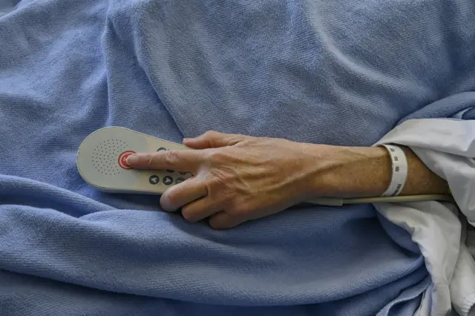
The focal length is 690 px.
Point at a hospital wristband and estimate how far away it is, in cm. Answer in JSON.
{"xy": [396, 170], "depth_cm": 71.4}
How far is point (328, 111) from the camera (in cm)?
71.6
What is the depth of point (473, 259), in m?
0.729
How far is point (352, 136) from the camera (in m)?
0.728
